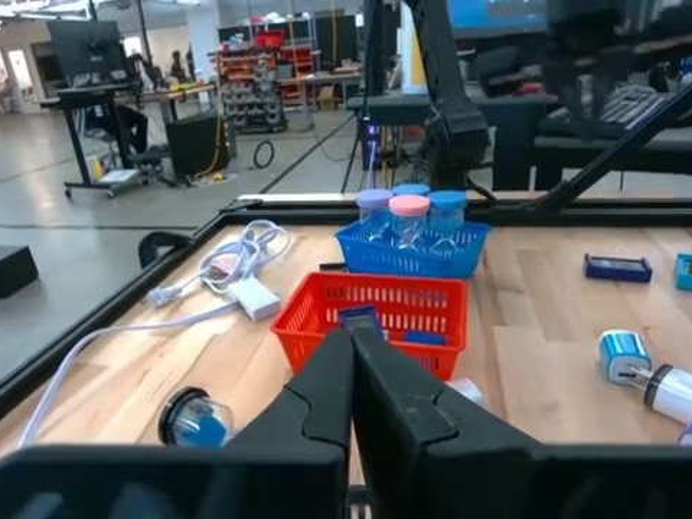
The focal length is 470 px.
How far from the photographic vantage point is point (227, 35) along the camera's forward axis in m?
4.74

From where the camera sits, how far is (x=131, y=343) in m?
0.47

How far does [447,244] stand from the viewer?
535 mm

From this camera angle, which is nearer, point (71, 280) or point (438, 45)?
point (438, 45)

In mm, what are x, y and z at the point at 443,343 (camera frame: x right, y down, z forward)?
(84, 74, 418)

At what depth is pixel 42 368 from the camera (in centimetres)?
41.4

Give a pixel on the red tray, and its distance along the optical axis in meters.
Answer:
(385, 316), 0.456 meters

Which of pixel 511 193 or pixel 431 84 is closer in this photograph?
pixel 431 84

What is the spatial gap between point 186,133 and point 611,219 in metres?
4.16

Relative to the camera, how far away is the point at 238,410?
37.2 cm

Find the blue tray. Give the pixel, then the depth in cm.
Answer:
(410,248), 53.4 cm

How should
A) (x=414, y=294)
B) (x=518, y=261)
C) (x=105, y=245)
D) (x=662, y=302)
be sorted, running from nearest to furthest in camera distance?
(x=414, y=294), (x=662, y=302), (x=518, y=261), (x=105, y=245)

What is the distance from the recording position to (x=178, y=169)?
4285 mm

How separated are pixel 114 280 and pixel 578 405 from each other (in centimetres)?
271.0

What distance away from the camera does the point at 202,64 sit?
16.007 feet

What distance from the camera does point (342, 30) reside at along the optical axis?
4780 millimetres

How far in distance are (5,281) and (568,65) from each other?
9.844ft

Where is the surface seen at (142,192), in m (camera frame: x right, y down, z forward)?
(-1.908, -0.627, 4.220)

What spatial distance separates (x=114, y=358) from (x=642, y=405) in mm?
457
